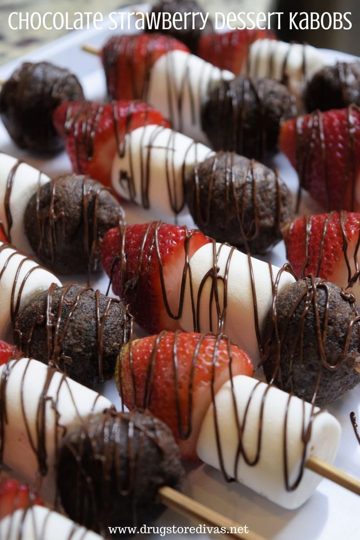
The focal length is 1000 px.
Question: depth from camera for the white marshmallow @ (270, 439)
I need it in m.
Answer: About 0.21 meters.

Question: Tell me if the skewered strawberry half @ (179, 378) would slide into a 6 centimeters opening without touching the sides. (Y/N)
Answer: Y

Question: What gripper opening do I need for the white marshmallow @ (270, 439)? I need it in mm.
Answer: I'd put it at 28 millimeters.

